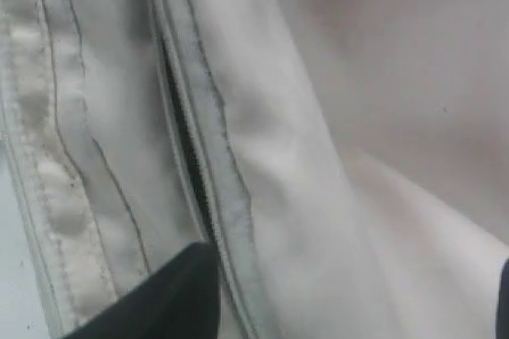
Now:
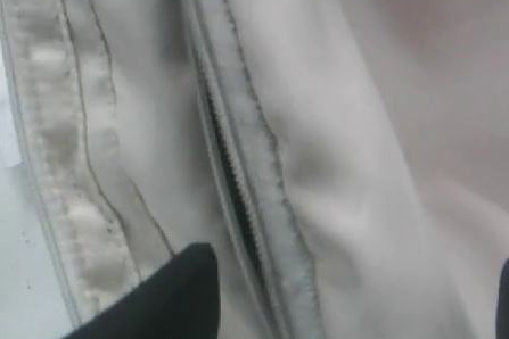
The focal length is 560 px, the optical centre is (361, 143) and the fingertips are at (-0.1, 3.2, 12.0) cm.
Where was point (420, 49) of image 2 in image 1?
[342, 47]
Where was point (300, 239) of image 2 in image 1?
[239, 179]
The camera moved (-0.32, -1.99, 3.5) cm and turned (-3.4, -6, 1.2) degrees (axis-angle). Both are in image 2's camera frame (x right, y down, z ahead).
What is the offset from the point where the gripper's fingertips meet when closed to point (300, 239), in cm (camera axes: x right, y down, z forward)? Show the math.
Match in image 1: (239, 179)
Lens distortion: small
Corrected for the turn = (239, 179) rotated by (3.4, 6, -1.2) degrees = (300, 147)
Shift in y = 147 − 239 = -92 px
Pixels from centre = 147 − 143 = 4 px
Depth = (focal length × move down − pixels from centre × move ahead) / shift = (560 × (-1.99) − 4 × 3.5) / (-92) = (-1114.4 − 14) / (-92) = -1128.4 / (-92) = 12.3 cm
Right of the camera = (x − centre x) × depth / focal length = (300 − 361) × 12.3 / 560 = -1.3 cm
Down from the camera = (y − centre y) × depth / focal length = (239 − 143) × 12.3 / 560 = 2.1 cm
Offset = (right, down, depth) − fingertips = (-1.3, 2.1, 12.3) − (-0.1, 3.2, 12.0) = (-1.2, -1.1, 0.3) cm
Is that point where the fingertips would close? maybe
